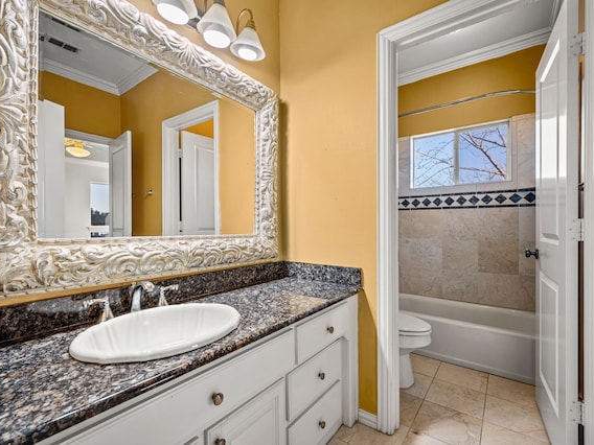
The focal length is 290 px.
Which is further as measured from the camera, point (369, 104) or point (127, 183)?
point (369, 104)

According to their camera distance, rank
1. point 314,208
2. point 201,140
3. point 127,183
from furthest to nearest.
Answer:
point 314,208
point 201,140
point 127,183

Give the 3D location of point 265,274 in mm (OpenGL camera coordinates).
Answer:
(-192, -308, -1715)

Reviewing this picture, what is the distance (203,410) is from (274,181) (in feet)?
4.19

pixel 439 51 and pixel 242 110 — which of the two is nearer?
pixel 242 110

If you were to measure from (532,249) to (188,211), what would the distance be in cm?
260

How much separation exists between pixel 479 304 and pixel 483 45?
2174mm

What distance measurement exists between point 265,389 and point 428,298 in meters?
2.22

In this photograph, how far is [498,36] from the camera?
232 centimetres

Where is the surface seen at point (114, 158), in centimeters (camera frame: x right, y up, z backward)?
(-73, 26, -113)

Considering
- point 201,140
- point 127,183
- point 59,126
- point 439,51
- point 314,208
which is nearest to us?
point 59,126

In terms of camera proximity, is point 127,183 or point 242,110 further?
point 242,110

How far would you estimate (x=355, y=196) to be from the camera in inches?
63.1

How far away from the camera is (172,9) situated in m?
1.19

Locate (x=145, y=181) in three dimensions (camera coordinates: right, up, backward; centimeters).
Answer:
(-65, 18, -122)

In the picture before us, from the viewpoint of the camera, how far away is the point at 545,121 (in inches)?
61.4

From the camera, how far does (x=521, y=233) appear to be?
2.40m

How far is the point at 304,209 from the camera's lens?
1.80m

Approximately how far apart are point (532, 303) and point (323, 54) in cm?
243

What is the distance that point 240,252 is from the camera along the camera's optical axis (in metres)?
1.57

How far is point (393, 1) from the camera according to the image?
150 centimetres

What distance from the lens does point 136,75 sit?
117 centimetres

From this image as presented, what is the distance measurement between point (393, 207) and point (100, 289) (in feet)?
4.41
